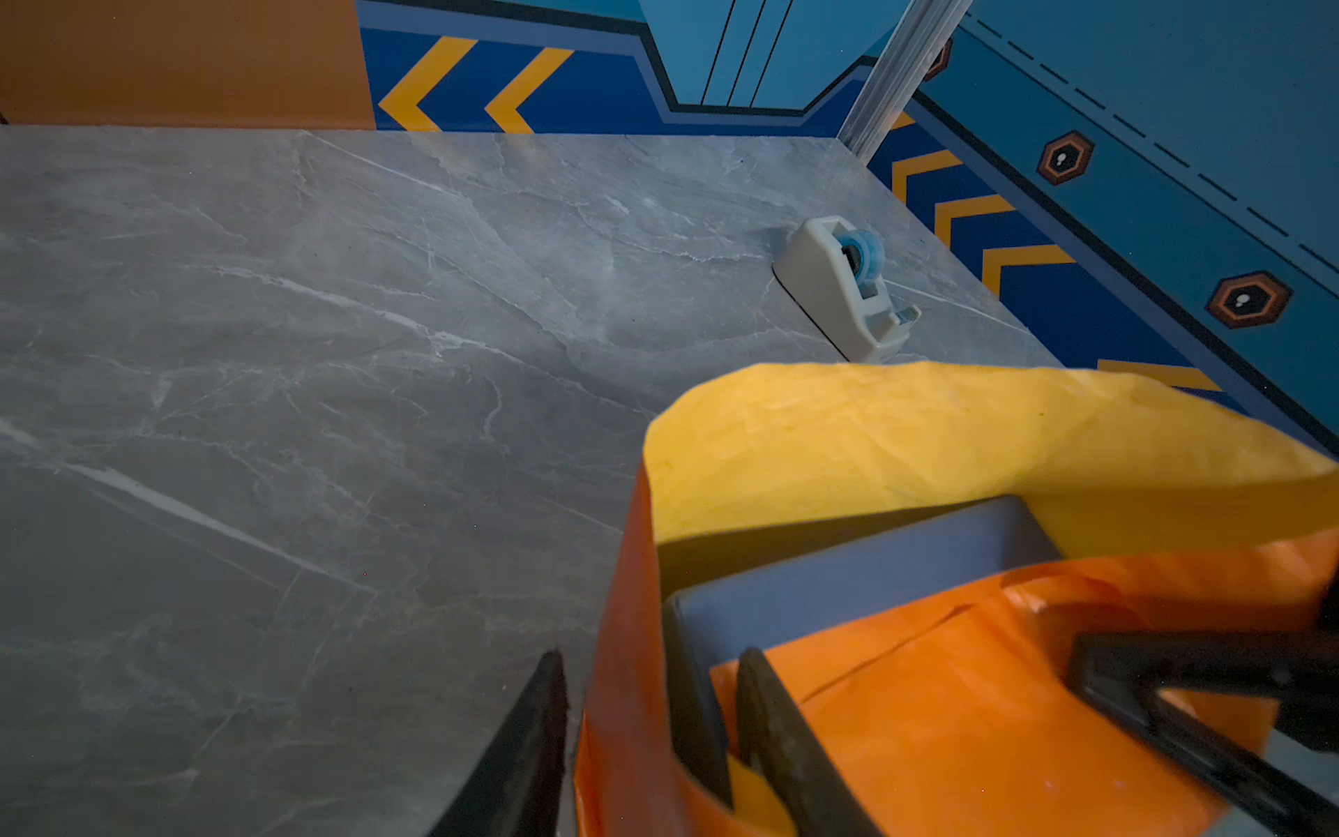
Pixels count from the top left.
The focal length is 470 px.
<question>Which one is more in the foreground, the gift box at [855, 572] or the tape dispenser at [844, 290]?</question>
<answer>the gift box</answer>
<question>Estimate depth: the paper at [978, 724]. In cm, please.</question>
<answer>10.6 centimetres</answer>
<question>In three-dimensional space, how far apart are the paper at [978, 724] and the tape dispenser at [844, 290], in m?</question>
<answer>0.306 metres</answer>
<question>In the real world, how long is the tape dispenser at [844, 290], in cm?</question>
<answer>11.8 centimetres</answer>
